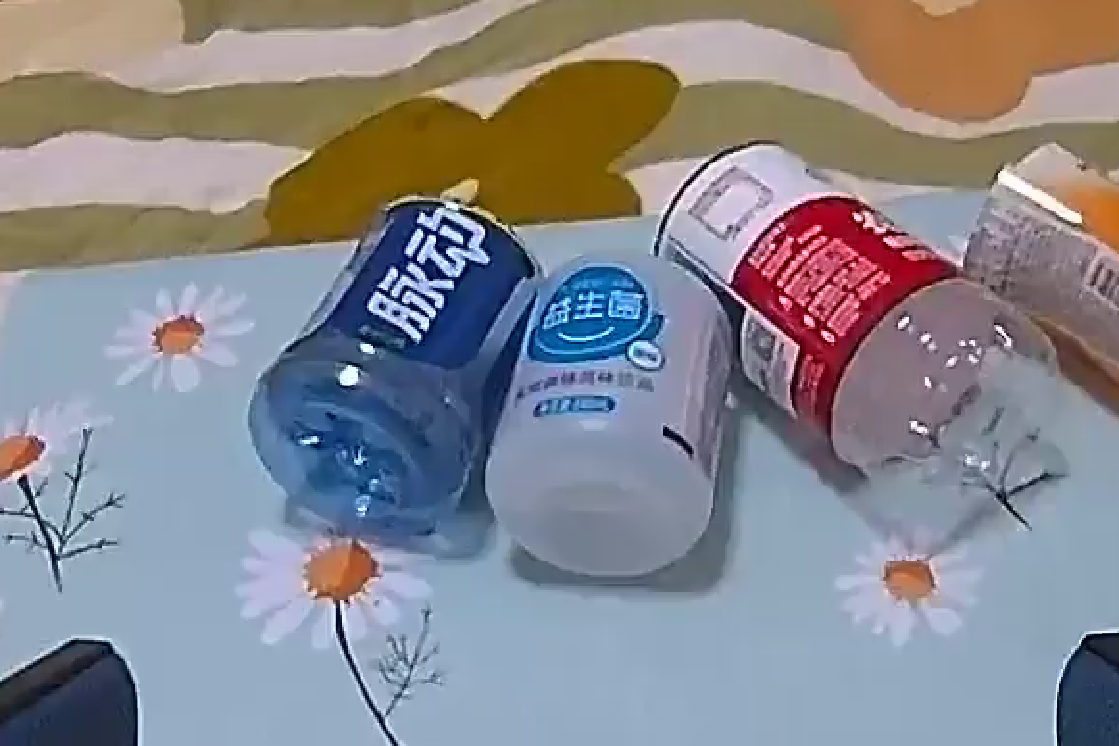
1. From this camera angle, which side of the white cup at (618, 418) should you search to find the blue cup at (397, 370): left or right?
Left
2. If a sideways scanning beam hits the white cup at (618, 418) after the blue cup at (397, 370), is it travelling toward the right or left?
Right
